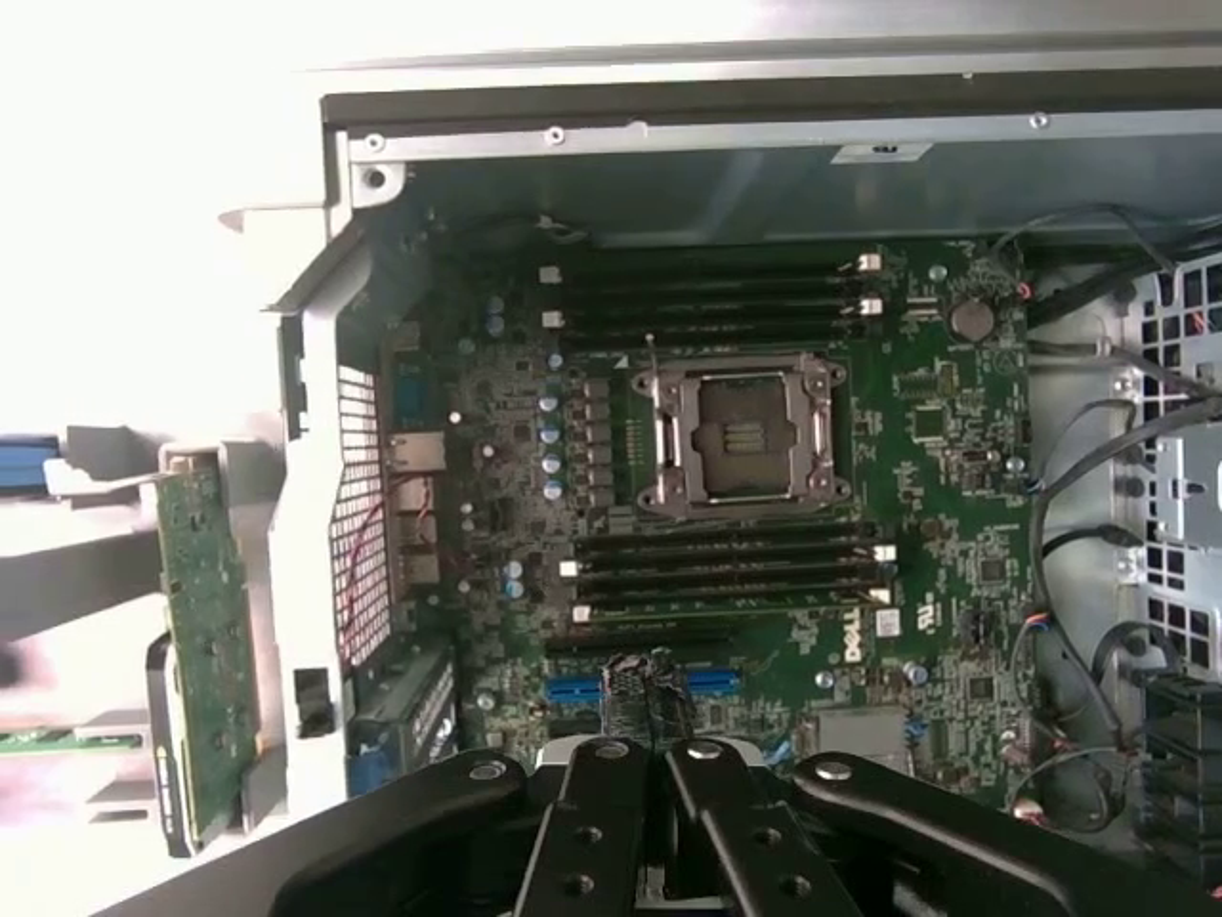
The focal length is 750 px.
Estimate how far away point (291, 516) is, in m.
0.21
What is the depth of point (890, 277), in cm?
35.9
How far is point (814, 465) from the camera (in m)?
0.36
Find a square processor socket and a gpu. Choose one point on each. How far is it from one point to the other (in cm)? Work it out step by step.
Square processor socket: pixel (739, 438), depth ≈ 35.8 cm
Gpu: pixel (205, 648), depth ≈ 31.0 cm
Gap in the image plane ≈ 24.7 cm
Depth gap = 35.8 - 31.0 = 4.8 cm
Straight-line distance = √(gap in the image plane² + depth gap²) = √(24.7² + 4.8²) = 25.2 cm
